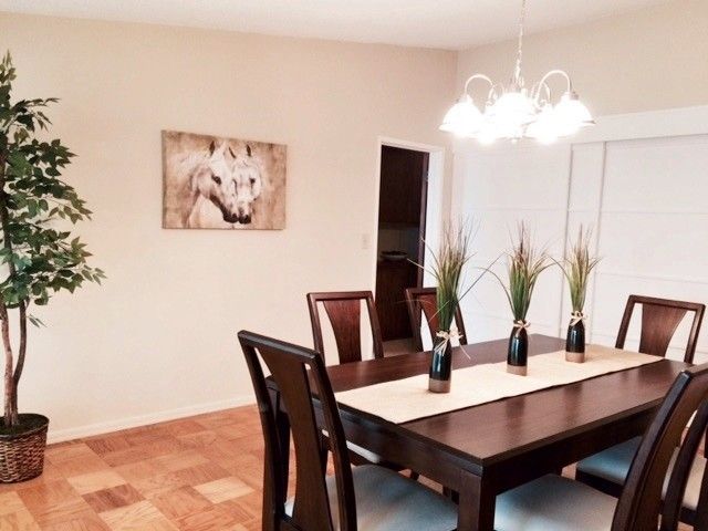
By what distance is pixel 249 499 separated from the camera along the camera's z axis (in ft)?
8.59

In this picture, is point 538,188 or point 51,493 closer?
point 51,493

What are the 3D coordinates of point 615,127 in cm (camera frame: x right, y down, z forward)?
(181, -95, 403)

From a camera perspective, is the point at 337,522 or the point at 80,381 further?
the point at 80,381

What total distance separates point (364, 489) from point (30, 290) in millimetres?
1774

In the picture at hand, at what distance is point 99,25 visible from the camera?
10.3ft

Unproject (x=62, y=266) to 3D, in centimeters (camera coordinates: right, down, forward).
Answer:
(-132, 0, 265)

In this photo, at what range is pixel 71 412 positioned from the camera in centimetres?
324

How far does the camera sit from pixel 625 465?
2102 millimetres

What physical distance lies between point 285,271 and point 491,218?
6.09 feet

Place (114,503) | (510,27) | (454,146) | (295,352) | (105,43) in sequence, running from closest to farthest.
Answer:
(295,352), (114,503), (105,43), (510,27), (454,146)

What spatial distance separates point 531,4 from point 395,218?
2.96 meters

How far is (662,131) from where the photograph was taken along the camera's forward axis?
380 cm

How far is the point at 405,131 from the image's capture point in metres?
4.67

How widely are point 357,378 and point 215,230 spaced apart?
6.43 ft

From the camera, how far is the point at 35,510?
8.07 feet

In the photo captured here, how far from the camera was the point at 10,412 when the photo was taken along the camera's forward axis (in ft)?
8.96

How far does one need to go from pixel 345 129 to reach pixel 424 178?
1.14m

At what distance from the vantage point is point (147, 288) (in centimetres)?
346

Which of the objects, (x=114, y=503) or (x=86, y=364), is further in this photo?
(x=86, y=364)

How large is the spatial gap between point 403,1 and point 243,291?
6.66 feet

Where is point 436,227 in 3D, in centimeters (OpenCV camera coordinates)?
(72, -33, 510)

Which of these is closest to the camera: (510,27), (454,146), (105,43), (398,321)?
(105,43)
